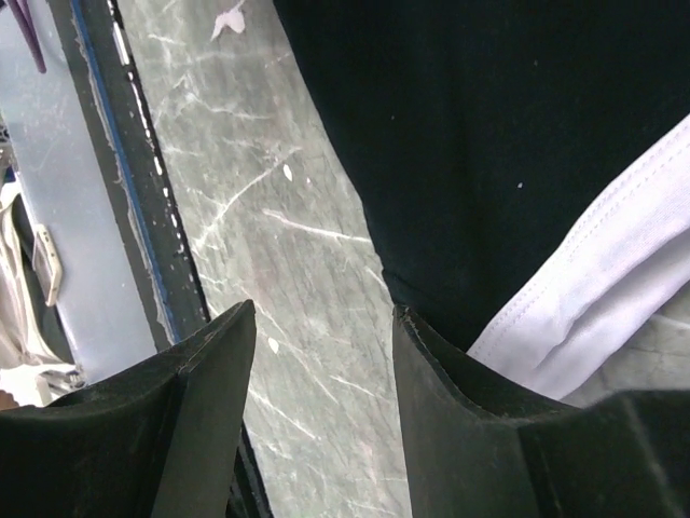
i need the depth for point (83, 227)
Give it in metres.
about 0.510 metres
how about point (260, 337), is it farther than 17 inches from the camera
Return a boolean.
false
